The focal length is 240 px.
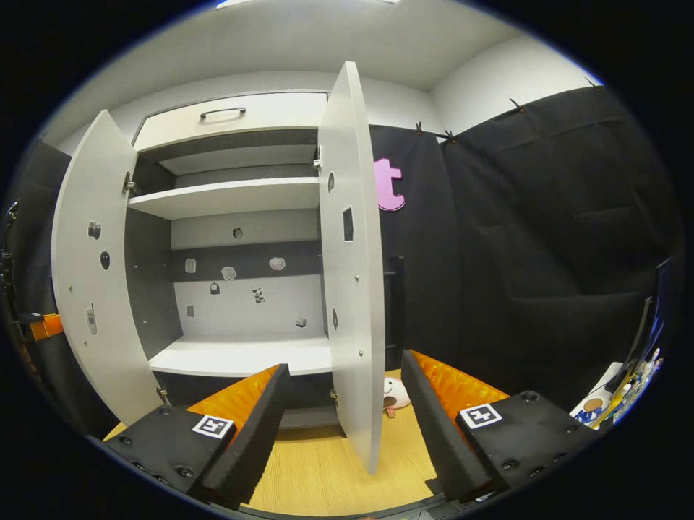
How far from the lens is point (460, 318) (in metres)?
0.412

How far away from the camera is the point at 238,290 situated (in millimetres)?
249

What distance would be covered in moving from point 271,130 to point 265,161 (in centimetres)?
7.9

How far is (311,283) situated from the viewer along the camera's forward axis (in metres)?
0.270

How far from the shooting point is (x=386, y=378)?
0.868 feet

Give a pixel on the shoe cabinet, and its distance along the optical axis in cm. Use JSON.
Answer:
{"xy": [229, 217], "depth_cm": 24.8}

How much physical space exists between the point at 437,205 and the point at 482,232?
0.104m

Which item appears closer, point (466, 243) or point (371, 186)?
point (371, 186)

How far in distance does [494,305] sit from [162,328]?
0.505 meters

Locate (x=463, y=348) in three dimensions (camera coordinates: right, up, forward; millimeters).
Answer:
(243, -206, 406)

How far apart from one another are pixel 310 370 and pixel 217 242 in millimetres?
193

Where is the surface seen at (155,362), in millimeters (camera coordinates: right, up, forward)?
(-185, -113, 145)

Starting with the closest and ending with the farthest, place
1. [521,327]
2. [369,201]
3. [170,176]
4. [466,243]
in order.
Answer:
[369,201] < [170,176] < [521,327] < [466,243]

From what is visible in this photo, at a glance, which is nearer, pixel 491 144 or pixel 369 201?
pixel 369 201

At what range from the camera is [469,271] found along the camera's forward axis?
1.319 ft

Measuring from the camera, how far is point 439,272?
15.84 inches

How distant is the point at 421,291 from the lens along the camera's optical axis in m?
0.394

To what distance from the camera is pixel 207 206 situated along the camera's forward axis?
204 mm
